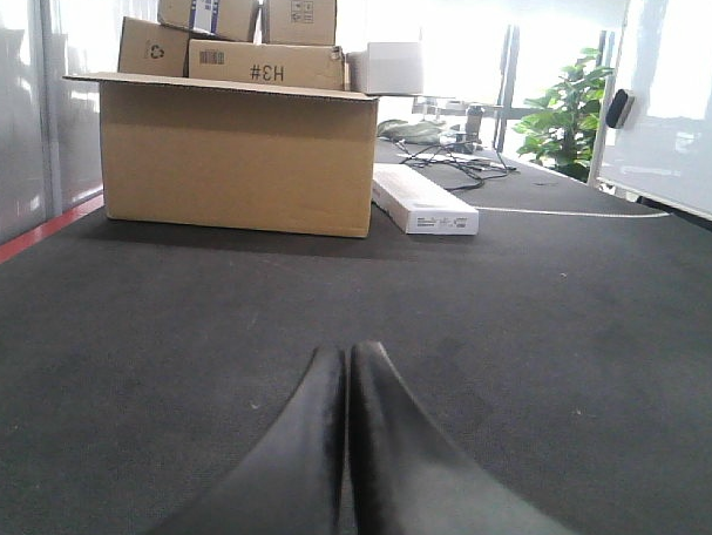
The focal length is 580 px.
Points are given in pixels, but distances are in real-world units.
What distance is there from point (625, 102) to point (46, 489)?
66.66 inches

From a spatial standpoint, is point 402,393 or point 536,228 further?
point 536,228

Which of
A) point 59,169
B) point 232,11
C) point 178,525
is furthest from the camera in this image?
point 59,169

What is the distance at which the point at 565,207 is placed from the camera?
141.4 centimetres

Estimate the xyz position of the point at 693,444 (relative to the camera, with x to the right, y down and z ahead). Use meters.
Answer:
(0.268, 0.140, 0.474)

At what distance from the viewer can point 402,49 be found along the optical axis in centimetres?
84.3

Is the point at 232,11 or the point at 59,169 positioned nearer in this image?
the point at 232,11

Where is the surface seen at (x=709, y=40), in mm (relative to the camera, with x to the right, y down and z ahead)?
(807, -520, 1318)

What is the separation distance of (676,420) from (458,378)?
184 millimetres

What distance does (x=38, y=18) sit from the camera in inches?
36.45

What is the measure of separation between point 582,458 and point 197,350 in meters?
0.35

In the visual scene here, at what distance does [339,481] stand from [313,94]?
807 millimetres

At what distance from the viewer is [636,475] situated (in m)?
0.43

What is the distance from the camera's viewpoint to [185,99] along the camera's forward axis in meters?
0.90

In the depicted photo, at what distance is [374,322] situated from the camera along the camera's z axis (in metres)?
0.66

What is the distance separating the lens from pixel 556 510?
38.8 centimetres

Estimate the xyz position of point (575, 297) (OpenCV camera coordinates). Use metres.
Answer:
(0.296, 0.040, 0.794)

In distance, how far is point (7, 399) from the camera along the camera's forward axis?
1.503 feet

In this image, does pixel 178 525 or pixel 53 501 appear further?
pixel 53 501

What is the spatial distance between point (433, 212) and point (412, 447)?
98.5cm

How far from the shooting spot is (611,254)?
102.4 centimetres

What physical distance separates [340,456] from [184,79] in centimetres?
87.7

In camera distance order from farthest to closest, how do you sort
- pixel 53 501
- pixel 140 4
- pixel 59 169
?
pixel 140 4 → pixel 59 169 → pixel 53 501
